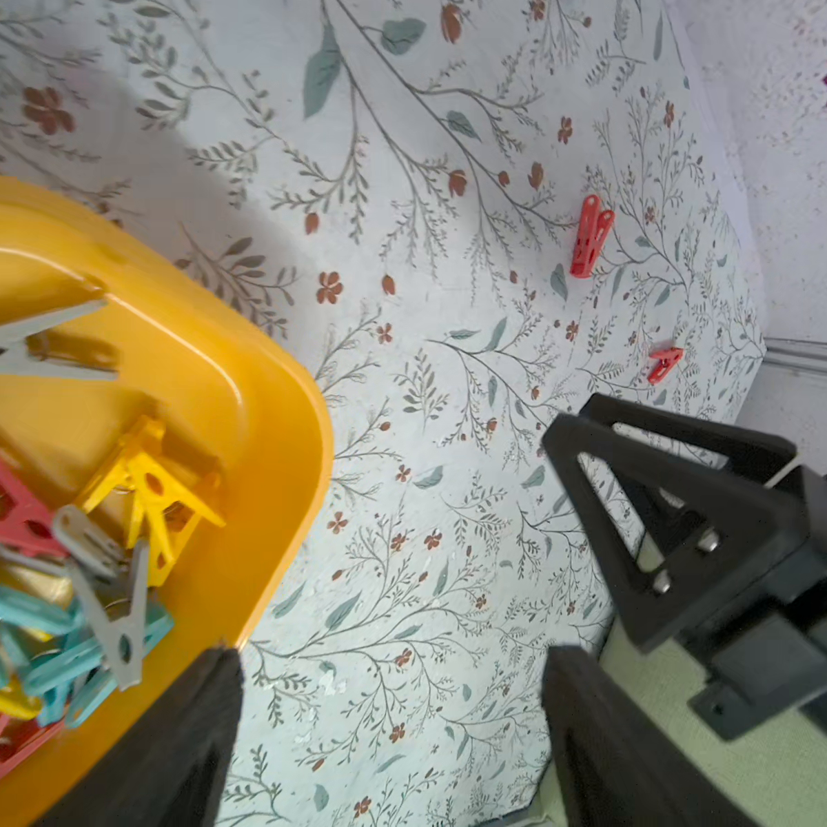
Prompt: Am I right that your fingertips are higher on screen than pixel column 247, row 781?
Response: Yes.

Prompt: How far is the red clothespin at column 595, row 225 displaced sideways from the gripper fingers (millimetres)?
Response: To line the gripper up with the red clothespin at column 595, row 225, it needs to move 151 mm to the right.

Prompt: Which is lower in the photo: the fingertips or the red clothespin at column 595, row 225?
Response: The fingertips are lower in the photo.

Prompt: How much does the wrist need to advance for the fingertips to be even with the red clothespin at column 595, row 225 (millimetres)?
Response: Moving straight along its axis, the tool tip reaches the level of the red clothespin at column 595, row 225 after 322 mm.

